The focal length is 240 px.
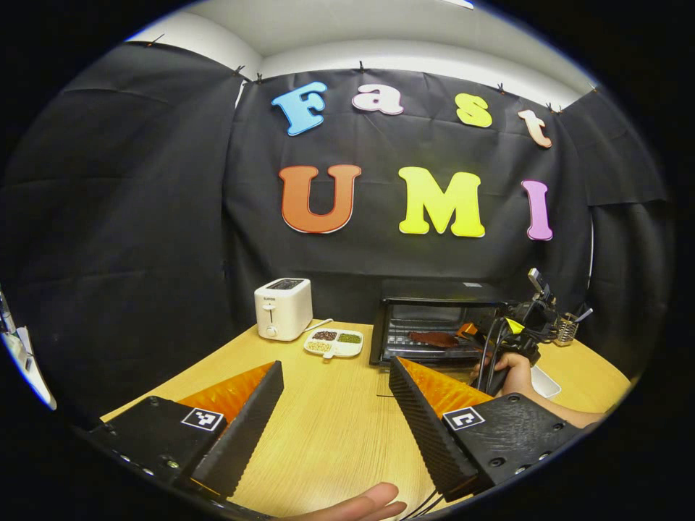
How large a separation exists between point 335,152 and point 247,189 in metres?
0.38

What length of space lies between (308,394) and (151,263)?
62.0 cm

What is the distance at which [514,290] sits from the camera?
29.65 inches

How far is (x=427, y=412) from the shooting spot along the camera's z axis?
0.249ft

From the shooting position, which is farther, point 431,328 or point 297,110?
point 297,110

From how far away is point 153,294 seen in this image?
52.8 centimetres

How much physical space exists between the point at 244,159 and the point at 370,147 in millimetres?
500

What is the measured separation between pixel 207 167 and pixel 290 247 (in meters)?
0.48

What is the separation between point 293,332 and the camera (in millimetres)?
586

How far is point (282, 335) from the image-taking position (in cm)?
57.4

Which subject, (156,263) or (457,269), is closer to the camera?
(156,263)

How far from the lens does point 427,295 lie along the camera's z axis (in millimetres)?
471

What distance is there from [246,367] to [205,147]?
833 millimetres

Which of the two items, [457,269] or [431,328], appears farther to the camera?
[457,269]

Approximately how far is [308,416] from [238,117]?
3.902 feet

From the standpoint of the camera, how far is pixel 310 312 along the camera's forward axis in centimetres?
73.5

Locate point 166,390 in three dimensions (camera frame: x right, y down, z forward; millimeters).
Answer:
(-344, 283, 270)

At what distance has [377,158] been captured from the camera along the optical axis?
0.80 metres

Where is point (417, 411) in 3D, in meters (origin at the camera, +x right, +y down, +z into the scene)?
(0.035, 0.082, 0.085)

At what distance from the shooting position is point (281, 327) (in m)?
0.57

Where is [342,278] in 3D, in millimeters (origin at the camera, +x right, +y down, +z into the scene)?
(-19, 73, 832)
